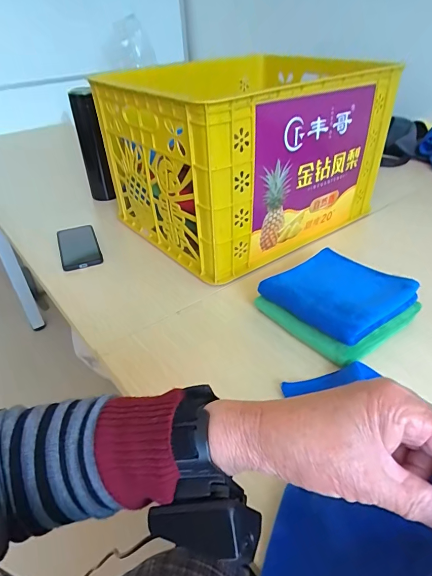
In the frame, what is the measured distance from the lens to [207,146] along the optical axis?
0.526 metres

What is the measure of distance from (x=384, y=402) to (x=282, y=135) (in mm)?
490

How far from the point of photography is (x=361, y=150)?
746 mm

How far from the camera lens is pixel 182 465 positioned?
8.94 inches

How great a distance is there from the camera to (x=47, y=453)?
0.249 m

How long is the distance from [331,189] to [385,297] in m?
0.303

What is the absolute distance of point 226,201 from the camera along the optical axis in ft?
1.905

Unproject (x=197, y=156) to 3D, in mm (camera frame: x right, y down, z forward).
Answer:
(-26, -188, 546)

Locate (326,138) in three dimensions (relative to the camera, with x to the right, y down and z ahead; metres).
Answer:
(0.194, -0.260, 0.662)

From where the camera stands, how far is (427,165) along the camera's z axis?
3.849 feet

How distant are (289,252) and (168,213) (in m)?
0.255

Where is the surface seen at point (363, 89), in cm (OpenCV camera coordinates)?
(26.5, -35.5, 68.2)

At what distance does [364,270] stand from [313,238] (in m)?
0.221

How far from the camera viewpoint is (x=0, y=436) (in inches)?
10.21

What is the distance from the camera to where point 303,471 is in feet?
0.642

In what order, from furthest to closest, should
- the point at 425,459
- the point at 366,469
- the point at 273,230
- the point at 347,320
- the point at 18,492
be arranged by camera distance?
the point at 273,230, the point at 347,320, the point at 18,492, the point at 425,459, the point at 366,469

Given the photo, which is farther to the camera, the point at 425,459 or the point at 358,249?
the point at 358,249

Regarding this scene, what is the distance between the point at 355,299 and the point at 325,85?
36.4 centimetres

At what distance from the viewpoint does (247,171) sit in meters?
0.576

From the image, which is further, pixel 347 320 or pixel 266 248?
pixel 266 248

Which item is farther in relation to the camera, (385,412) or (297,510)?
(297,510)

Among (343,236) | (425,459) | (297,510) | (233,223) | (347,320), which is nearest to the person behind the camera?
(425,459)

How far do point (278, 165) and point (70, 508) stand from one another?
1.756ft
